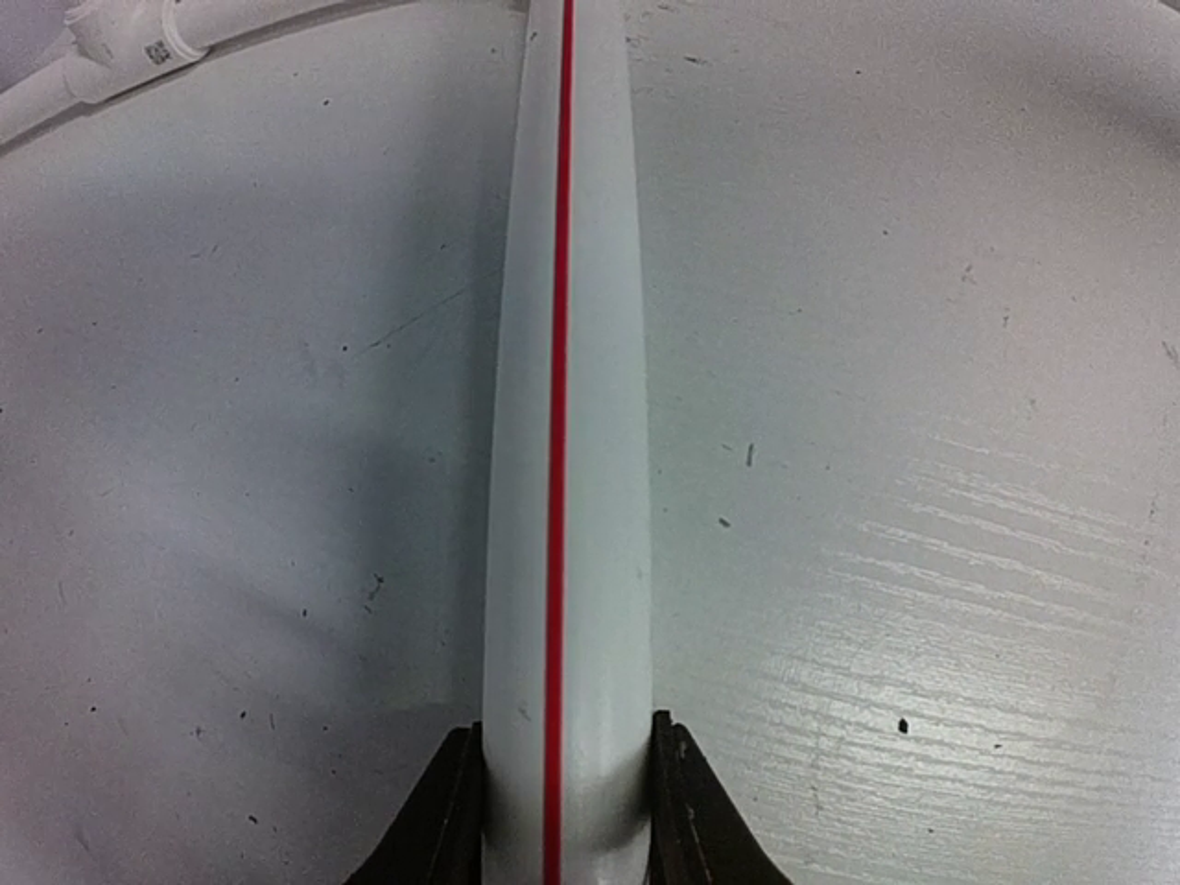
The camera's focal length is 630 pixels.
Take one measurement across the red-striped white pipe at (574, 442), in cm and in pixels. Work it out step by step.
True size ≈ 2.6 cm
Edge pixels: (495, 442), (646, 442)
Apparent size = 646 − 495 = 151 px
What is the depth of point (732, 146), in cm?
13.5
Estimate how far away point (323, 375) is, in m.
0.129
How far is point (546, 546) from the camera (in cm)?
9.5
